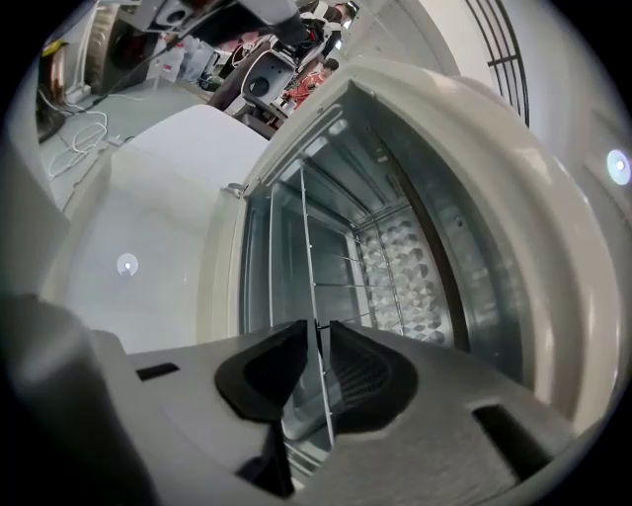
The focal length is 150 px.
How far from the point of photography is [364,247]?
0.886ft

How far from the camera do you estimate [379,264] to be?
25.7cm

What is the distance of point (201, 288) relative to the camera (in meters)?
0.149

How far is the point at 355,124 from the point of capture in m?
0.129

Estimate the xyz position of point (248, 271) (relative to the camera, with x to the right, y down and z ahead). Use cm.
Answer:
(-9.4, 3.3, 18.9)

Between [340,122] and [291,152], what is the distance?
0.065 m

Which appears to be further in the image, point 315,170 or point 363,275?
point 363,275

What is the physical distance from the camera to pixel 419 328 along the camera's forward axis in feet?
0.662

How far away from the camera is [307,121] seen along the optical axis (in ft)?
0.407

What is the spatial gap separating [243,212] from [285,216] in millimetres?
67

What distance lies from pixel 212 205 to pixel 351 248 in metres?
0.237

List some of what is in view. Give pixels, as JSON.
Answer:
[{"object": "wire rack", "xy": [312, 253]}]

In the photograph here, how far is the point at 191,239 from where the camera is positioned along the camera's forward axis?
0.155 metres

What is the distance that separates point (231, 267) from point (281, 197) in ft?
0.386

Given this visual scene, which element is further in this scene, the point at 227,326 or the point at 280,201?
the point at 280,201

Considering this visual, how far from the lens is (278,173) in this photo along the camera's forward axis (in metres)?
0.187

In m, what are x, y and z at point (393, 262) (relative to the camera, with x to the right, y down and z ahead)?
(0.137, 0.027, 0.249)

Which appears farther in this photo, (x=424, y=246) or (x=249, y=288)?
(x=424, y=246)
